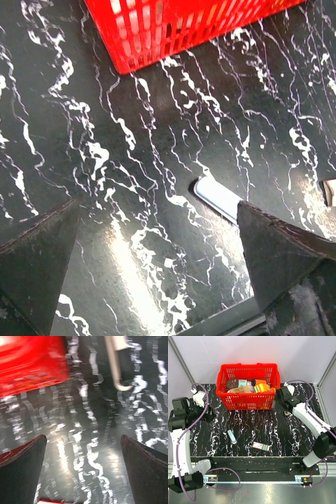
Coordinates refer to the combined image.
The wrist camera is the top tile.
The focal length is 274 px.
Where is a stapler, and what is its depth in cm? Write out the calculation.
Pixel: (217, 198)
Endpoints: (212, 207), (225, 187)
Size in pixels = √((225 - 212)² + (207 - 187)²) = 24 px
Real size ≈ 3.2 cm
Depth = focal length · real size / size in pixels = 274 · 3.2 / 24 = 36.5 cm
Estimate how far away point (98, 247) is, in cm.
40.3
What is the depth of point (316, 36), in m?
0.46
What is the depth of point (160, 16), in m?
0.31
